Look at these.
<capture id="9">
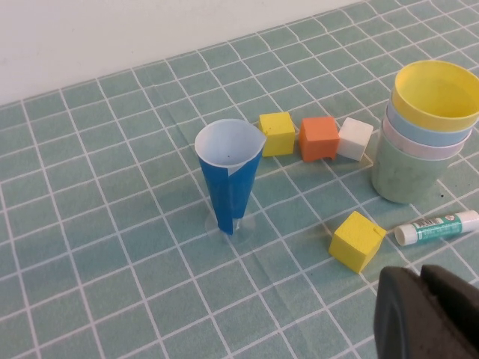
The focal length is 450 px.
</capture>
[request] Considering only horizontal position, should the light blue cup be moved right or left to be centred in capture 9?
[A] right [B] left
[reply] [B]
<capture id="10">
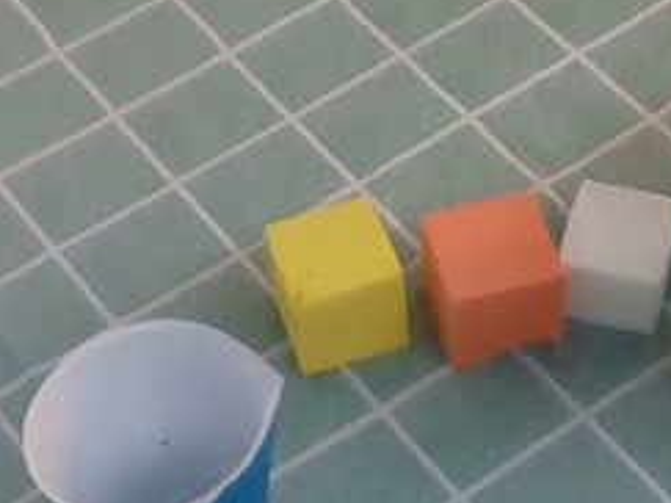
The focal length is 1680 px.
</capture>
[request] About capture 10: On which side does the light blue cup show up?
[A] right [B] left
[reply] [B]
